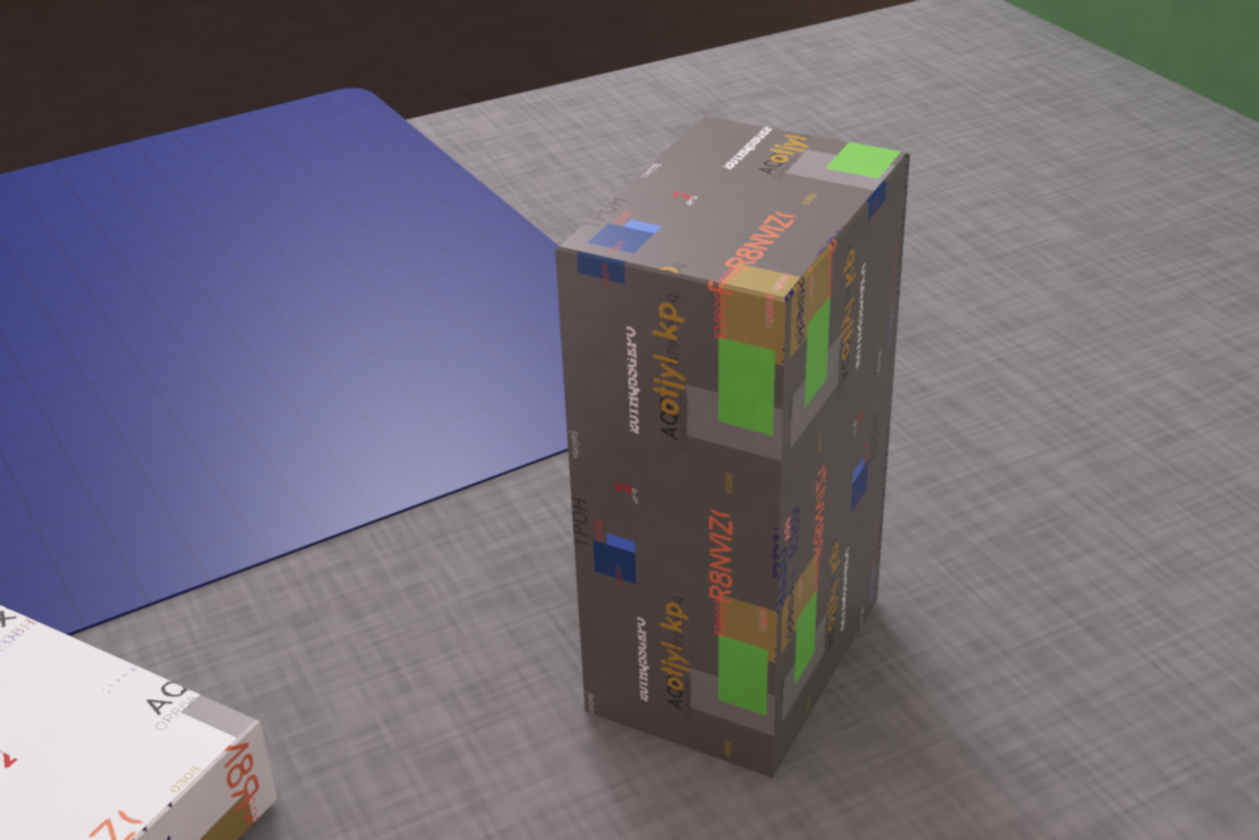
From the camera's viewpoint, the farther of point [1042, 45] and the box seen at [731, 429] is point [1042, 45].
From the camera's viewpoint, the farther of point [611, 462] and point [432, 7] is point [432, 7].
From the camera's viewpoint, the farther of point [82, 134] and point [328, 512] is point [82, 134].
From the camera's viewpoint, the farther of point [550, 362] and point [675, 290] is point [550, 362].
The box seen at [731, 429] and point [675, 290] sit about 40 millimeters from each other.
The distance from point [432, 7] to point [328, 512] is 2240 millimeters.
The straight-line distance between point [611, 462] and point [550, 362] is 228 millimeters.
